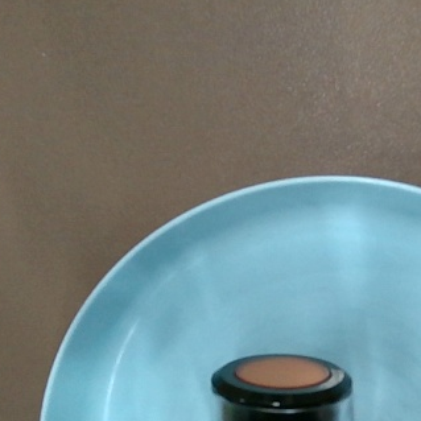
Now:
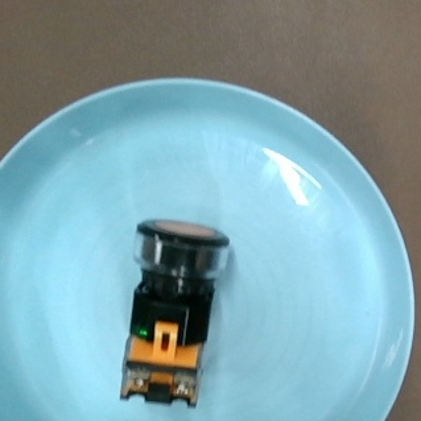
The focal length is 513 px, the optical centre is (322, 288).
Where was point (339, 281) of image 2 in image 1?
out of view
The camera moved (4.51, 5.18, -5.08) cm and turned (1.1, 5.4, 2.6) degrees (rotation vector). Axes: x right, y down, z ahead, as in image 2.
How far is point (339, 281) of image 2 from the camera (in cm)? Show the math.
In image 1: out of view, so can't triangulate
Depth by eye: about 22.3 cm
